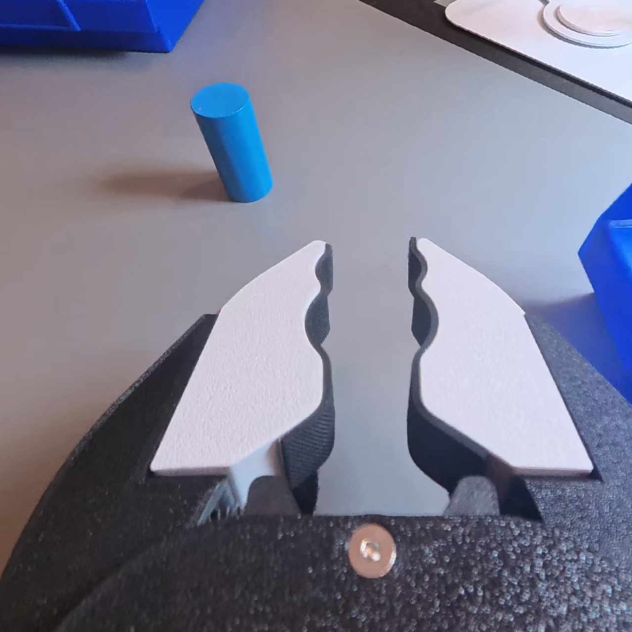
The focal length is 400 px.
For the log: distance between the spot at pixel column 588, row 11 and the spot at pixel column 294, row 141, in centimetres?
29.4 centimeters
Does the spot at pixel column 434, row 464 or the spot at pixel column 294, row 141 sit farther from the camera?
The spot at pixel column 294, row 141
Is it the case that the spot at pixel column 528, row 164 lies farther from the camera than the spot at pixel column 565, row 52?
No
For this image, determine the depth of the spot at pixel column 588, row 11. Report lengths in centimetres.
29.1 centimeters
How long would a straight line from the spot at pixel column 386, row 248 to the spot at pixel column 89, row 139 be, in centimetres?
22.6 centimeters
What's the depth of the spot at pixel column 386, row 248 in this frame, in centimetres?
22.0 centimeters
